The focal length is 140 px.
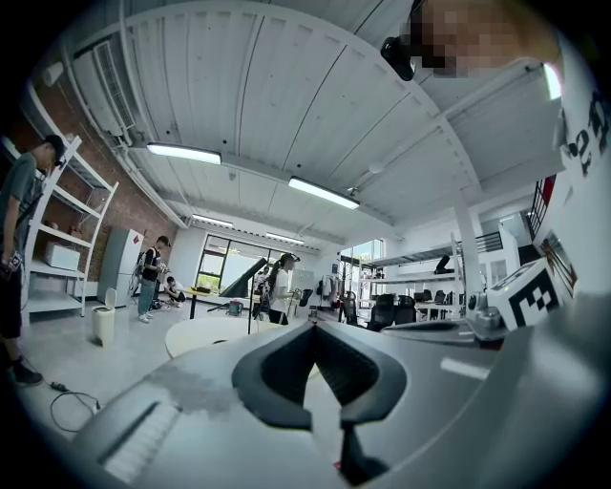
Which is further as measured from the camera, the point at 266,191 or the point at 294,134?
the point at 266,191

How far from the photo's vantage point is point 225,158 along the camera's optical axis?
1.625 meters

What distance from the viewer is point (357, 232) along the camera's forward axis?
3.695m

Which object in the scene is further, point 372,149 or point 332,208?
point 332,208

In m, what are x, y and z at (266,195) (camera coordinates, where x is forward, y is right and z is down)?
(2.585, -0.789, -0.987)

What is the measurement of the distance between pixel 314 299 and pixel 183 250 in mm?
4595

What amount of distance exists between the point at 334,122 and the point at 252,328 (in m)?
2.035

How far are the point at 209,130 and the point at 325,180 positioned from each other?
172.8 centimetres

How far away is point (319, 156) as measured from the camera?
64.84 inches

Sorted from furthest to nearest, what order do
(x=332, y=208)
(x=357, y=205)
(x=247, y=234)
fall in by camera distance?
1. (x=247, y=234)
2. (x=332, y=208)
3. (x=357, y=205)

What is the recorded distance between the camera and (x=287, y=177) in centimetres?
195.3

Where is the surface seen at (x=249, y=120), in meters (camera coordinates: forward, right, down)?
(1.216, -0.646, -1.393)

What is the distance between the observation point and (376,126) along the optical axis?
1.143 meters

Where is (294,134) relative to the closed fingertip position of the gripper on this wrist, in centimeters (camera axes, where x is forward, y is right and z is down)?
(126.9, -16.5, -133.4)

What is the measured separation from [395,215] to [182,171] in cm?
418.3

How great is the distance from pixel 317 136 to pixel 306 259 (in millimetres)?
4053

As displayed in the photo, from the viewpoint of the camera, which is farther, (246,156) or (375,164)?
(246,156)

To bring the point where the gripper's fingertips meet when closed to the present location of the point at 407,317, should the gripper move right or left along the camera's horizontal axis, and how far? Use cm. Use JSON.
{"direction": "right", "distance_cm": 111.3}

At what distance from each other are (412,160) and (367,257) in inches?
164.24

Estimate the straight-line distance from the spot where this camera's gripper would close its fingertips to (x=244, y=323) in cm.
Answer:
122.2

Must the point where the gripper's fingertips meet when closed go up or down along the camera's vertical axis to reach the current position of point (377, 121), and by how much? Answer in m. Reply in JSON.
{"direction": "up", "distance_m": 1.318}

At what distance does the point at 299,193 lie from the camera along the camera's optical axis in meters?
2.434

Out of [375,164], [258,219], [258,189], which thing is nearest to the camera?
[375,164]

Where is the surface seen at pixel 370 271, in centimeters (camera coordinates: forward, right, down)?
(298.2, 136.6, 53.8)

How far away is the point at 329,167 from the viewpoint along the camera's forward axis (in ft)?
5.935

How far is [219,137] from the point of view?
1.381m

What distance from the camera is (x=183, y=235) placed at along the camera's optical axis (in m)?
3.710
